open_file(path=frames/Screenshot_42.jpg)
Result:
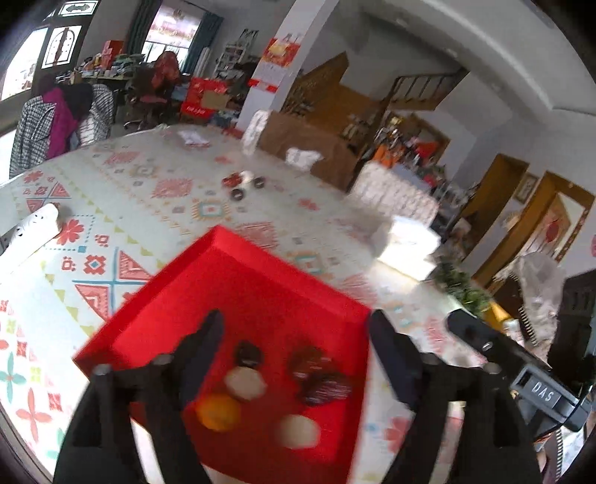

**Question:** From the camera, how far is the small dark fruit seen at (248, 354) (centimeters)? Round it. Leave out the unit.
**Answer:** 18

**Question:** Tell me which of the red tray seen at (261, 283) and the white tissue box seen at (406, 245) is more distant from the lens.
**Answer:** white tissue box

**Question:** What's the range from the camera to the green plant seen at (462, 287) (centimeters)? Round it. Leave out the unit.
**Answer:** 46

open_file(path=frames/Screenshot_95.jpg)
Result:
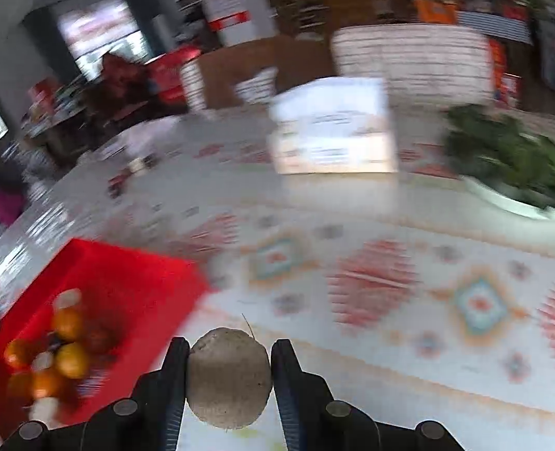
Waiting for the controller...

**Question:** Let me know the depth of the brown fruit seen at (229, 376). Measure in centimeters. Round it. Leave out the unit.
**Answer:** 9

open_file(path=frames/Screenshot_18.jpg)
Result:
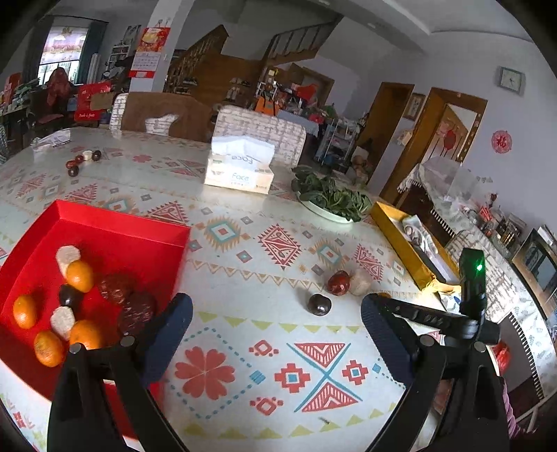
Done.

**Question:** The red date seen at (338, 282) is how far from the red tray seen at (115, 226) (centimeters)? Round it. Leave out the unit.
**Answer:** 31

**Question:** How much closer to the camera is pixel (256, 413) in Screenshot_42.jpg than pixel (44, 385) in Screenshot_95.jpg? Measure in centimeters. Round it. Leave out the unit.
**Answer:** 3

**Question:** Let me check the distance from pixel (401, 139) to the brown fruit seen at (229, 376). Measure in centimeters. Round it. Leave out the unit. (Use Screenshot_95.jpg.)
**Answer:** 41

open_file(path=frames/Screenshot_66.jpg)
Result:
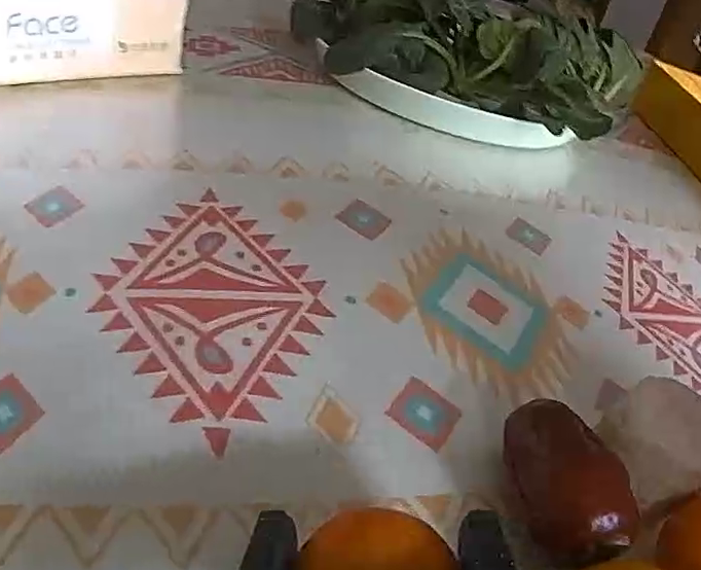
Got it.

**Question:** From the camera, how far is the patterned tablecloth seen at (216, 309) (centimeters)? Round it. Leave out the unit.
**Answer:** 18

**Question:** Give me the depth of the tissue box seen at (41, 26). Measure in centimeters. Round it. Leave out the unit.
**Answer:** 24

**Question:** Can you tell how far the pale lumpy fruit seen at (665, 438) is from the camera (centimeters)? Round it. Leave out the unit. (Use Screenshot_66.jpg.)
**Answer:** 14

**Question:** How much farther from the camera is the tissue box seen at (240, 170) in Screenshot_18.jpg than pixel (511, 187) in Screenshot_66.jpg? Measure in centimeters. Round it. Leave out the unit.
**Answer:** 12

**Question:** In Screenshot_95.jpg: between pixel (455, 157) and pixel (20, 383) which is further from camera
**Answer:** pixel (455, 157)

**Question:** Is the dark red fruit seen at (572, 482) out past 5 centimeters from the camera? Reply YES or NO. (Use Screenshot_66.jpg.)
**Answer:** YES

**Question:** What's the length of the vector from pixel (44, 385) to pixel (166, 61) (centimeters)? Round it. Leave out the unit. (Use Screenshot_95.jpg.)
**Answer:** 290

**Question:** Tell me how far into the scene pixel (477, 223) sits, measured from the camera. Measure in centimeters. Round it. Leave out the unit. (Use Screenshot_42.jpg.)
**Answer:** 276

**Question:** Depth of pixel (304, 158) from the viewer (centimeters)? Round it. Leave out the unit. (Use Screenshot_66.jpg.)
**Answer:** 26

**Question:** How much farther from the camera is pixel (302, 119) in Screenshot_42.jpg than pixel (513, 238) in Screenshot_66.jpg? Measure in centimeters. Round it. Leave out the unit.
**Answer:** 302

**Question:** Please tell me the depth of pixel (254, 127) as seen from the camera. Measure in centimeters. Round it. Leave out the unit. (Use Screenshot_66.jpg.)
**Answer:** 27

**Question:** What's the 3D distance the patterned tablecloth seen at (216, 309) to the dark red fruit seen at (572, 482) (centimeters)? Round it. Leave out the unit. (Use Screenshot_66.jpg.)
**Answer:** 11

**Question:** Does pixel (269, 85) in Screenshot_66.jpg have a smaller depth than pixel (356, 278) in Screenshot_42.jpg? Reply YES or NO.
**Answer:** YES

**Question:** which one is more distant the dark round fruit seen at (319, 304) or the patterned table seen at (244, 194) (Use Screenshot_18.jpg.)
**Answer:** patterned table

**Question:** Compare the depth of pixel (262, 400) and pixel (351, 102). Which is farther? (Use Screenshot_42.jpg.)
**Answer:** pixel (351, 102)

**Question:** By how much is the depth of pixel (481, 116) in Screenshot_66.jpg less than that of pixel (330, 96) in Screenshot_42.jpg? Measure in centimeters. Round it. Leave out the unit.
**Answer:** 312

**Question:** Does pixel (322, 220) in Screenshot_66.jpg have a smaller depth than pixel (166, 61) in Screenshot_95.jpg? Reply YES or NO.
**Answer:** YES

